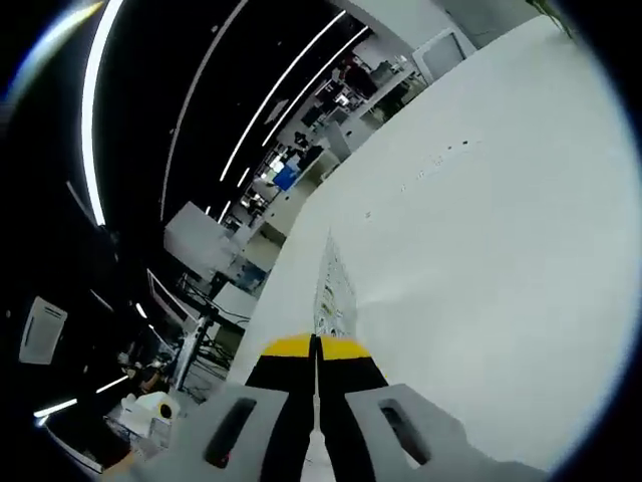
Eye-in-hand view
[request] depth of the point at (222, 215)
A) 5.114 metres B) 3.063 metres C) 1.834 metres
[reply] A)
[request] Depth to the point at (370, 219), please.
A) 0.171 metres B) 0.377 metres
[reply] B)
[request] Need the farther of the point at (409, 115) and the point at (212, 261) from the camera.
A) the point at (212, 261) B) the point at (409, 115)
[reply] A)
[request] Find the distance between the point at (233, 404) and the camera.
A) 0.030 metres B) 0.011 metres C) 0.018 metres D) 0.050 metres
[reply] D)
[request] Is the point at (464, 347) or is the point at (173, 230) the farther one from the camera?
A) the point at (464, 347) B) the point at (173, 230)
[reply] B)
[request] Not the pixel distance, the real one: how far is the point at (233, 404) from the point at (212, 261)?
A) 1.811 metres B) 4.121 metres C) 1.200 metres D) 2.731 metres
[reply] B)
